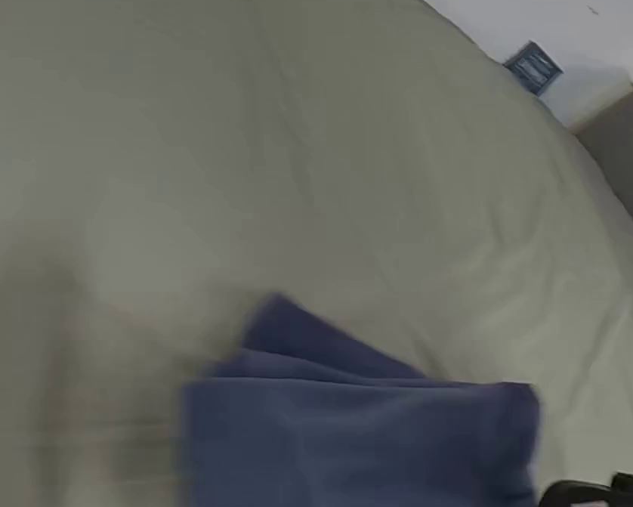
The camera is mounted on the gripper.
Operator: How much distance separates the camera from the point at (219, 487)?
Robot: It's 16.0 centimetres away.
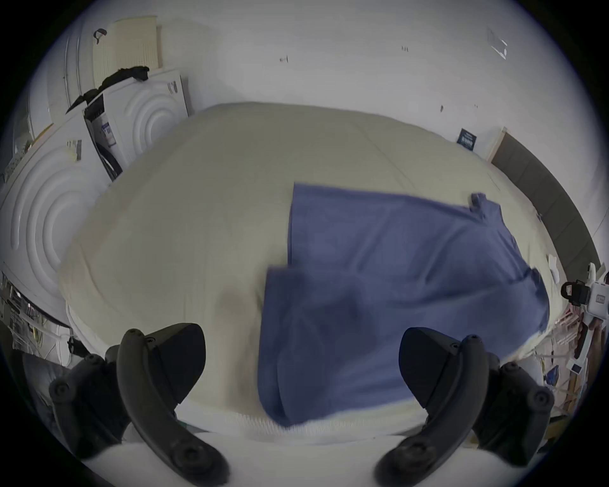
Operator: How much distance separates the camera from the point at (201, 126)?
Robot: It's 52.8 centimetres away.
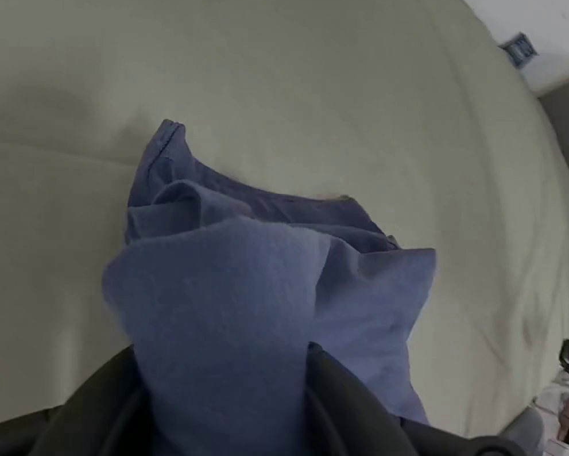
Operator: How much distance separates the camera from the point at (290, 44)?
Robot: It's 23.5 centimetres away.
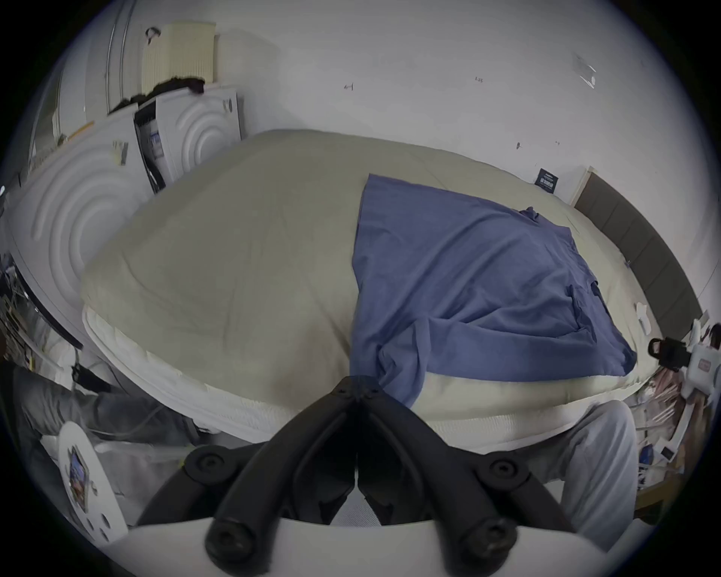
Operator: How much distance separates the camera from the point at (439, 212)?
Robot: It's 39.4 centimetres away.
